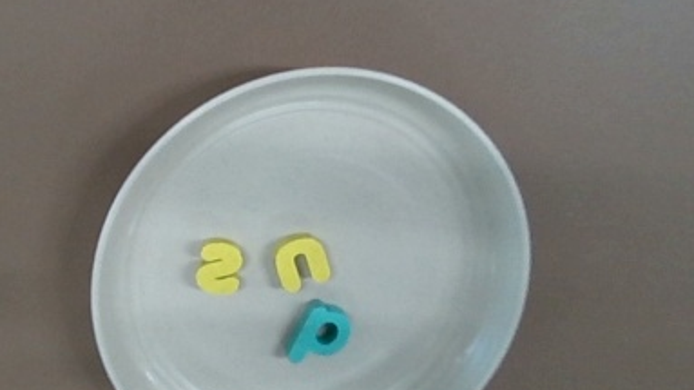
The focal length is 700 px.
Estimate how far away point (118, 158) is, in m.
0.30
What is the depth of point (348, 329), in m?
0.34
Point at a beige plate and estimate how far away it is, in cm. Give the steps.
Pixel: (443, 136)
Edge pixels: (109, 377), (512, 175)
Apparent span = sqrt((512 - 109)^2 + (377 - 175)^2) = 451 px
Real span ≈ 19.9 cm
Distance = focal length * real span / apparent span = 700 * 19.9 / 451 = 30.9 cm
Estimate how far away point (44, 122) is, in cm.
29.5
